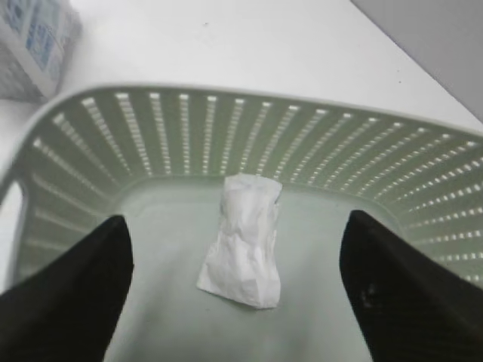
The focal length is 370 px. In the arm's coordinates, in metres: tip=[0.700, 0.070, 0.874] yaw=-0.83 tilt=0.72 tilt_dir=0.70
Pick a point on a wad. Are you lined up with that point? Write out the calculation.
Wad: pixel (235, 225)
Where the gripper would land if lowered vertically: (232, 257)
Error right in the picture ≈ 0.001 m
Error up in the picture ≈ 0.016 m
Picture right, in the arm's axes = (cos(yaw), sin(yaw)) = (cos(-0.83), sin(-0.83)) = (0.675, -0.738)
Picture up, in the arm's axes = (-sin(yaw), cos(yaw)) = (0.738, 0.675)
Move = error right * picture right + error up * picture up = 0.001 * (0.675, -0.738) + 0.016 * (0.738, 0.675) = (0.012, 0.010) m
New position = tip + move = (0.700, 0.070) + (0.012, 0.010) = (0.712, 0.080) m
Length of the move = sqrt(0.012^2 + 0.010^2) = 0.016 m
Lined up (within 0.02 m)? 0.016 < 0.02, so yes
